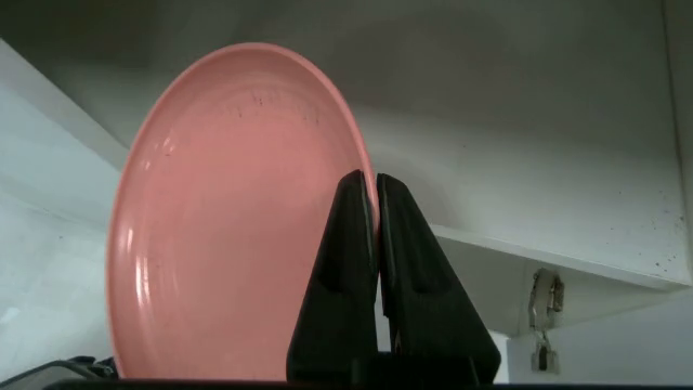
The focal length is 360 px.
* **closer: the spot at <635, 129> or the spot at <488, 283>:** the spot at <635, 129>
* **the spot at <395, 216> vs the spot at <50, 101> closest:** the spot at <395, 216>
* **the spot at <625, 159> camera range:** 247 mm
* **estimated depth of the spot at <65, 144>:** 240 mm
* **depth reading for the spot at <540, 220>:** 232 mm
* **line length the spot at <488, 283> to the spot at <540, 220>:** 245 mm
